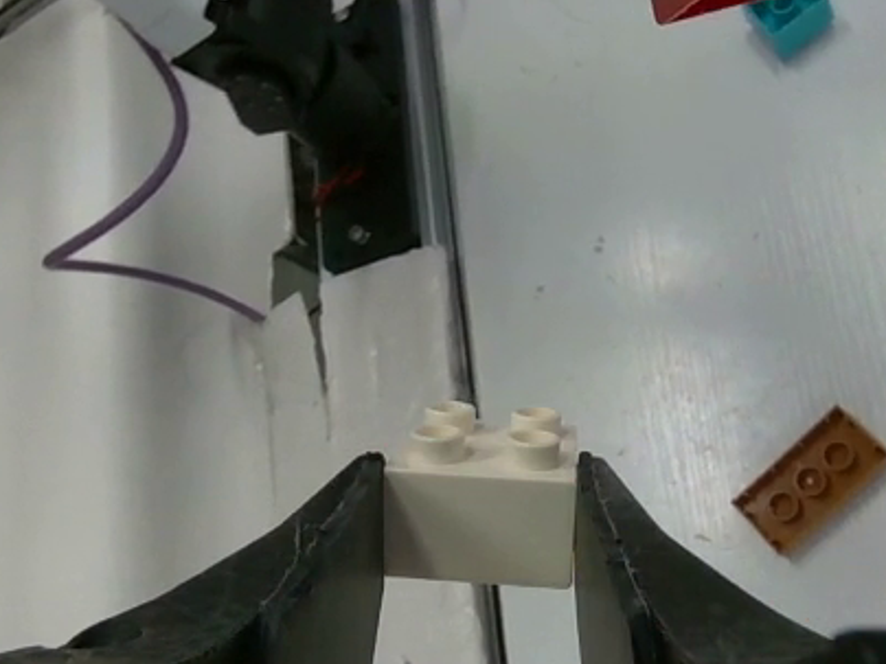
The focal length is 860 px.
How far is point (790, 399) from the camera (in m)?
0.40
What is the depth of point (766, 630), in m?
0.07
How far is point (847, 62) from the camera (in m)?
0.42
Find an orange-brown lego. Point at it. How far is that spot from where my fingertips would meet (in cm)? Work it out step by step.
Where the fingertips would meet: pixel (480, 475), depth ≈ 14.9 cm
Orange-brown lego: pixel (836, 459), depth ≈ 37.2 cm
Forward = object depth - fingertip depth = 37.2 - 14.9 = 22.3 cm
Right of the fingertips ≈ 14.6 cm
Down from the fingertips ≈ 2.1 cm
Total distance = √(forward² + right² + down²) = √(22.3² + 14.6² + 2.1²) = 26.7 cm
